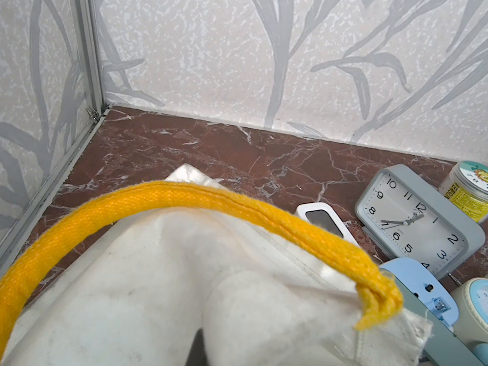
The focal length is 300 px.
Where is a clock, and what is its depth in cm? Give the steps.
Location: (418, 227)
Opposite edges: (391, 256), (441, 194)
Span in pixels = √((441 - 391)² + (256 - 194)²) = 80 px
Real span ≈ 11.0 cm
Distance = focal length · real span / span in pixels = 300 · 11.0 / 80 = 41.2 cm
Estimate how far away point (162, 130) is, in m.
0.605
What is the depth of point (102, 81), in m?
0.639
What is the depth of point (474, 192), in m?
0.479
